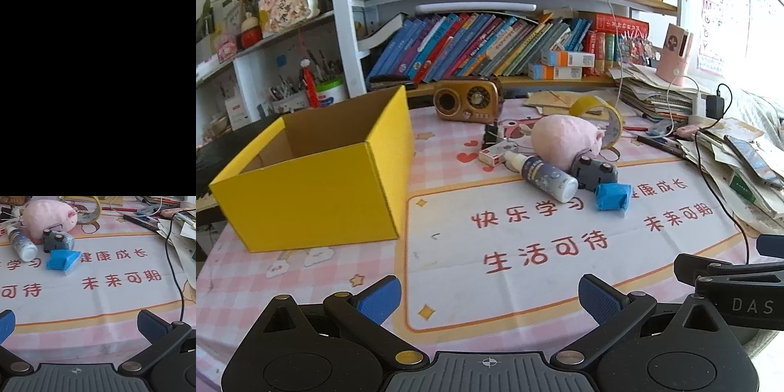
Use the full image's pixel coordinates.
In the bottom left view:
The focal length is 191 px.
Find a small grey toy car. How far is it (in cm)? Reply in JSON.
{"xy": [57, 241], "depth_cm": 31.8}
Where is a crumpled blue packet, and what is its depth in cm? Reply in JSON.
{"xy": [63, 260], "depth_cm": 30.2}
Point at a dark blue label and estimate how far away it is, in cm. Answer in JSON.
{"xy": [20, 242], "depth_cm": 32.2}
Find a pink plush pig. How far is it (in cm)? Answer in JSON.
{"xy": [48, 217], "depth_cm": 35.0}
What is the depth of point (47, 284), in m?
0.292
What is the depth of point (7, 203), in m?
0.536
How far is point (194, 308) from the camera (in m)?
0.252
